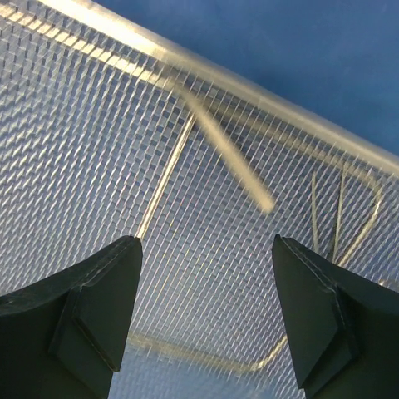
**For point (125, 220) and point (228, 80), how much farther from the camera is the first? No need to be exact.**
41mm

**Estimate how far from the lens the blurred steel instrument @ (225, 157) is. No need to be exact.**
215mm

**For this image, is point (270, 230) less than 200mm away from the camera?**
no

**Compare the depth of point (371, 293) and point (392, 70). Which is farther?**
point (392, 70)

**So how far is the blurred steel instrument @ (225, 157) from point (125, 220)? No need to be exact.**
83mm

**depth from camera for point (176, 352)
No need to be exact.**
291mm

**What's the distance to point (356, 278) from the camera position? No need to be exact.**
91mm

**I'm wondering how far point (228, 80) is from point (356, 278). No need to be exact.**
140mm

